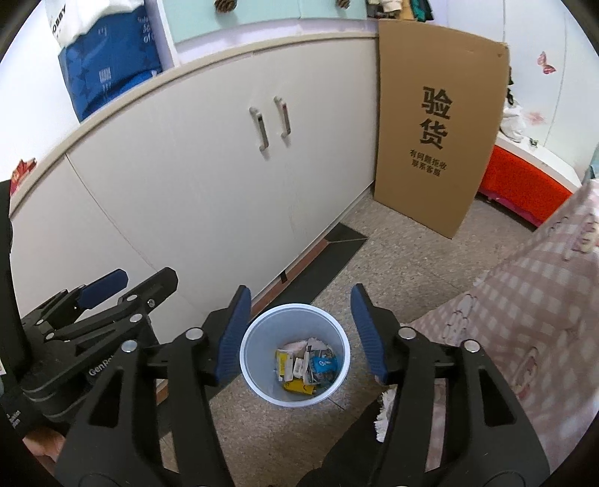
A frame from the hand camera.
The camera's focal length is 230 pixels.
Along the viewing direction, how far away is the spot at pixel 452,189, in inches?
28.9
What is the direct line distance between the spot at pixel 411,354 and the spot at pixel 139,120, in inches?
16.2
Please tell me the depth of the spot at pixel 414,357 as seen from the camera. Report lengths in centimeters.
6.1
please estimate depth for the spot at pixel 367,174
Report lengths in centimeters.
96.0
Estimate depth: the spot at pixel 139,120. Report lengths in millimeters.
264
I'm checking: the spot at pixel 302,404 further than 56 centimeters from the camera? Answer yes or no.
no
